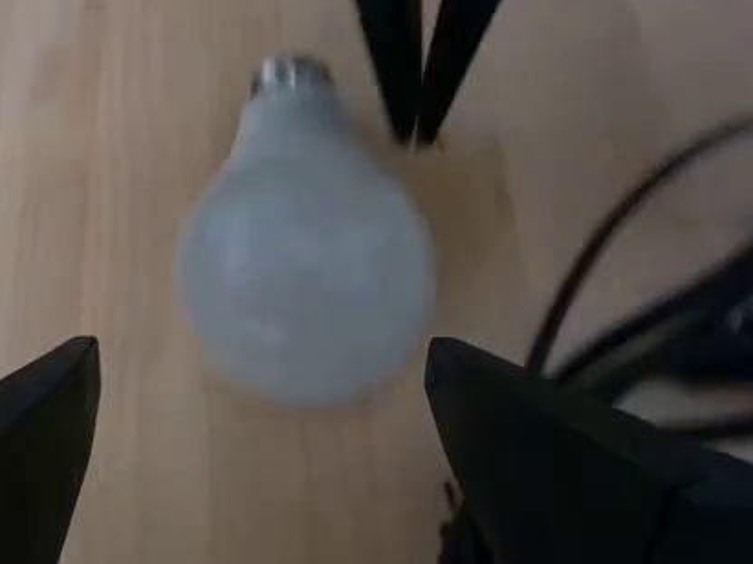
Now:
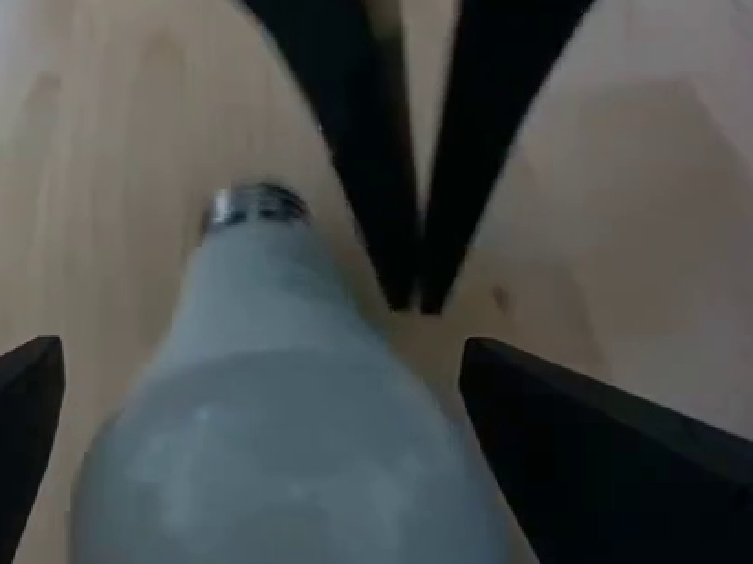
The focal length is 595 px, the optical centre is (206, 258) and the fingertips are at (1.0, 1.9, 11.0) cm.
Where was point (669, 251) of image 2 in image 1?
[576, 113]
